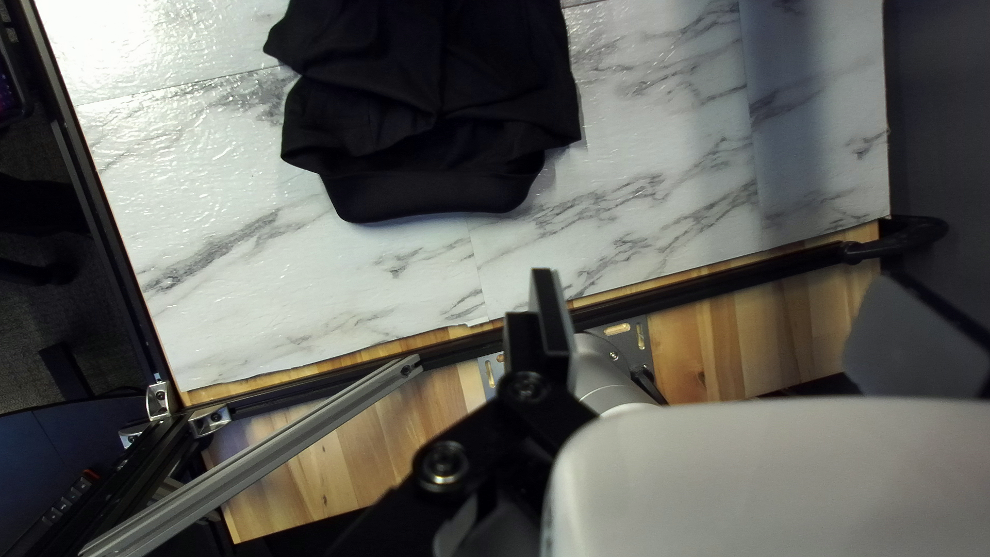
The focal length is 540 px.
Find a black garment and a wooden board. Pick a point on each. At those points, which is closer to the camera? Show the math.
Black garment: pixel (431, 103), depth: about 47.7 cm
Wooden board: pixel (744, 343), depth: about 61.1 cm
Compare the depths: 47.7 < 61.1
Closer: black garment
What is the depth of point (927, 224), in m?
0.583
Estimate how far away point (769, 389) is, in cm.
62.8
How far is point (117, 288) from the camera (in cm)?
49.9
